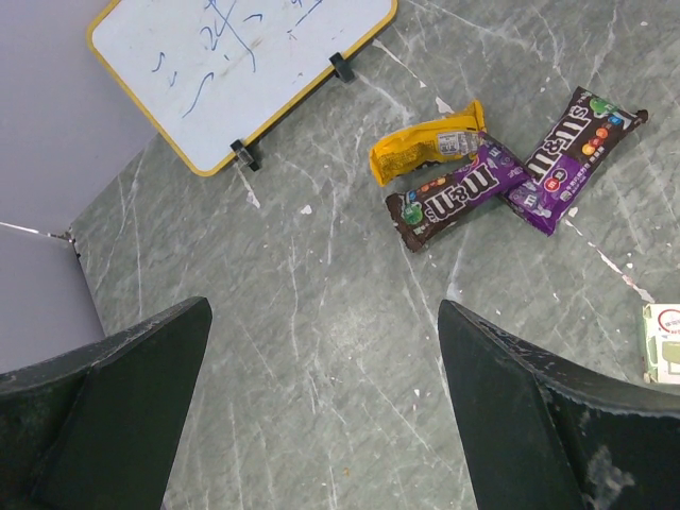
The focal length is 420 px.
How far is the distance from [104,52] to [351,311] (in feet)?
1.327

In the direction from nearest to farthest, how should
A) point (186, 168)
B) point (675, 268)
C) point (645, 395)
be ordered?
point (645, 395), point (675, 268), point (186, 168)

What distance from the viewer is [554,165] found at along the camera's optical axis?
0.342 meters

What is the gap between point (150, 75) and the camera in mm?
473

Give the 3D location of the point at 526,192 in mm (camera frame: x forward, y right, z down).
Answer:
(353, 160, -55)

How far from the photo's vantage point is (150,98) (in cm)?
47.8

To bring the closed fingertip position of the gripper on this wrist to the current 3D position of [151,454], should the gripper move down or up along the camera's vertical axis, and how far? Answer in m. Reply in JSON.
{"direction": "down", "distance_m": 0.031}

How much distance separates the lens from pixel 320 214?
454 millimetres

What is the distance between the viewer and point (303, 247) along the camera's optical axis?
453mm

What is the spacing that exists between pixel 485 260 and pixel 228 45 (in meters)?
0.360

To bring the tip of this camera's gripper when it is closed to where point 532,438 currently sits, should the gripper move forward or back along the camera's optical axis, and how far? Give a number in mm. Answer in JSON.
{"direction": "back", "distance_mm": 74}

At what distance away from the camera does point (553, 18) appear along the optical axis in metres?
0.393

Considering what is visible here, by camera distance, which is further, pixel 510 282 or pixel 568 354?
pixel 510 282

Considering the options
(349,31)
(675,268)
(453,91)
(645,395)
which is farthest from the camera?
(349,31)

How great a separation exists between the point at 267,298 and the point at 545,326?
0.276 m

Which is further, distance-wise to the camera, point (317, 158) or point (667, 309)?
point (317, 158)

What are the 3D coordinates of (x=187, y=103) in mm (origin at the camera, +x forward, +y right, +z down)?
(478, -175, -178)

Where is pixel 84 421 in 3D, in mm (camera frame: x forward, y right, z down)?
(78, -48, 31)

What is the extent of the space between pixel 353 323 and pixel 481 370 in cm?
31.2

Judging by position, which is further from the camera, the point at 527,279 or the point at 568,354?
the point at 527,279

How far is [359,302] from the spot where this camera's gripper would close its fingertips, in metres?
0.265

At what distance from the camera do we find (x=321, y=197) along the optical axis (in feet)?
1.503

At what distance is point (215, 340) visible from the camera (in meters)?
0.476

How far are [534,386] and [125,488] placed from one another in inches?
3.55

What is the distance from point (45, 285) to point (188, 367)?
0.572 meters

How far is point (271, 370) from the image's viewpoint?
0.437 meters

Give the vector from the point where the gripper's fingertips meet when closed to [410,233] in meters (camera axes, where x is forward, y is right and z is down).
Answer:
(0.244, 0.066, -0.042)
